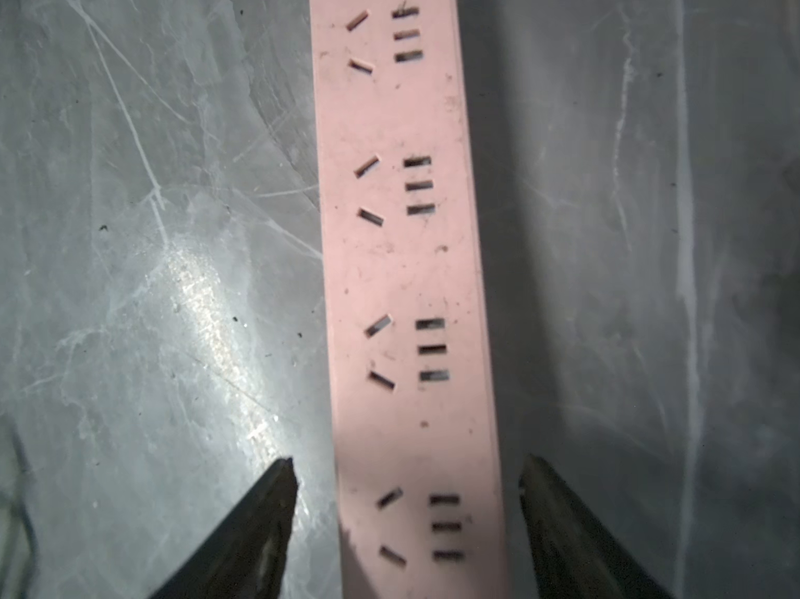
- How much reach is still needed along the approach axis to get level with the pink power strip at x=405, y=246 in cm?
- 2.1 cm
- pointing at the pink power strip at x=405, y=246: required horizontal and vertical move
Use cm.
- Right by 0.2 cm, then up by 5.5 cm
